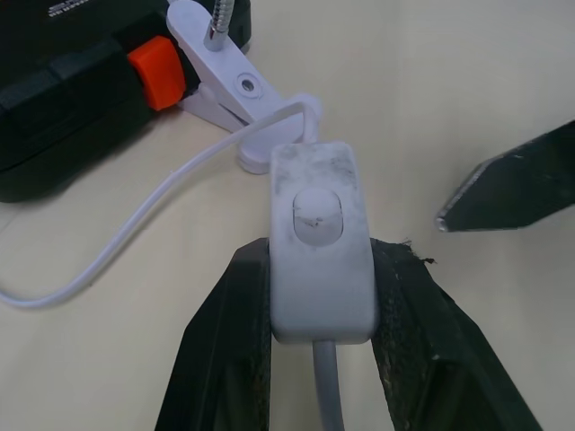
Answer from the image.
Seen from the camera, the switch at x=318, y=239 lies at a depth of 8 centimetres.
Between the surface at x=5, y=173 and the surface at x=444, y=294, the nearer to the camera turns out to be the surface at x=444, y=294.
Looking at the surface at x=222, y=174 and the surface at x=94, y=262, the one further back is the surface at x=222, y=174.
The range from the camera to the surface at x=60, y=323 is 17 centimetres.
